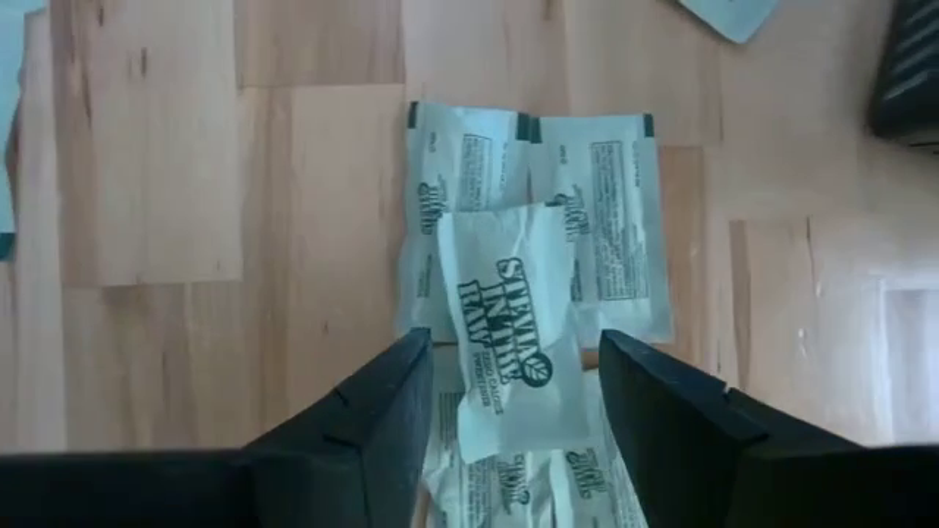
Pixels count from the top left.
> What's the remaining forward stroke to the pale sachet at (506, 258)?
about 0.020 meters
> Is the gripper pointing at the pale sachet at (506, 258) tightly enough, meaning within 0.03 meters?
yes
